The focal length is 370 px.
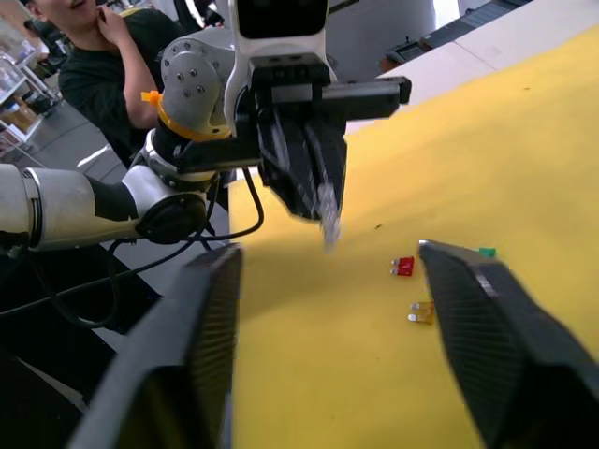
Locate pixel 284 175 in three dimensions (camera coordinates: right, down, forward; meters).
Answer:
(-0.006, -0.018, 0.138)

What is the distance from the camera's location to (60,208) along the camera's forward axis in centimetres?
27.5

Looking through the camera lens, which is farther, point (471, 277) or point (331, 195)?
point (331, 195)

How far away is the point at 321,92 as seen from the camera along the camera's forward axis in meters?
0.174

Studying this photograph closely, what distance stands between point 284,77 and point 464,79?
0.419 metres

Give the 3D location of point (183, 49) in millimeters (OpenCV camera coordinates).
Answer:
(-80, -118, 247)

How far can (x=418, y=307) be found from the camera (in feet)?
0.926

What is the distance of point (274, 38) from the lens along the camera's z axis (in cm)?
17.5

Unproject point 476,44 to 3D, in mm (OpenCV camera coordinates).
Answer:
(264, -265, 535)

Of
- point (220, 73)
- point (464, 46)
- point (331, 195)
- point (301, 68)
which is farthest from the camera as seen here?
point (464, 46)

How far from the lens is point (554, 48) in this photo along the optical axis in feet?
1.422

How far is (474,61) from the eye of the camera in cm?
50.8

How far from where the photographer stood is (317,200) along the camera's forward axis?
0.402 feet

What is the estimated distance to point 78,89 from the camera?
3.211 ft

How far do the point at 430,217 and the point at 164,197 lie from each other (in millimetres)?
246

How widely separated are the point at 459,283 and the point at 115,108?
1088 mm

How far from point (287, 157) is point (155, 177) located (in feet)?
0.742

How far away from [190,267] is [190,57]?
0.692 ft

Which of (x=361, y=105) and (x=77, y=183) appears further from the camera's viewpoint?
(x=77, y=183)

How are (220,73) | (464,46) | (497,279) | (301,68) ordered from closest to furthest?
(497,279) → (301,68) → (220,73) → (464,46)

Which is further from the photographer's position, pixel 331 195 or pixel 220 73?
pixel 220 73

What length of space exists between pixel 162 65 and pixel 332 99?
0.148 m

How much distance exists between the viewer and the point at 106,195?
30.8 centimetres
